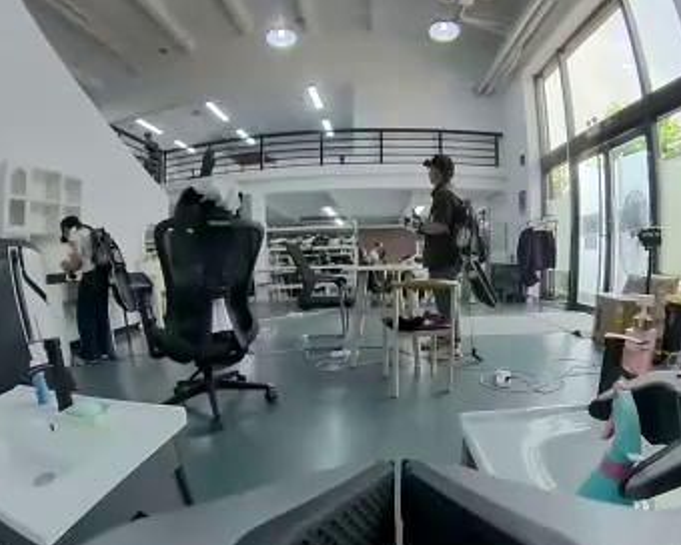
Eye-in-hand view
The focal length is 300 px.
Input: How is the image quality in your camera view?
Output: The view is a bit soft and distorted by a wide-angle lens, with bright daylight at the windows.
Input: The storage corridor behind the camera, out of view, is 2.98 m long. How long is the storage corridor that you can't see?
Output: 2.98 m long
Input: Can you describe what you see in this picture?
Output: A large, high-ceilinged workspace with white sinks and bottles in the foreground, chairs and cables on a grey-green floor, people standing further back, and tall windows on the right.
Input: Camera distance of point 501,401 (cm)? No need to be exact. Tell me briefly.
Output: Along the camera's viewing axis, point 501,401 is 150 cm out.
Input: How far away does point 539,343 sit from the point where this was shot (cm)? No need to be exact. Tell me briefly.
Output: The z-distance from the camera to point 539,343 is 250 cm.
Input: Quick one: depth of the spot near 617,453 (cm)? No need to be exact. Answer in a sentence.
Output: The estimated depth of the spot near 617,453 from the camera is 17 cm.
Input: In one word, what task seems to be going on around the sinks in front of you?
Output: Cleaning
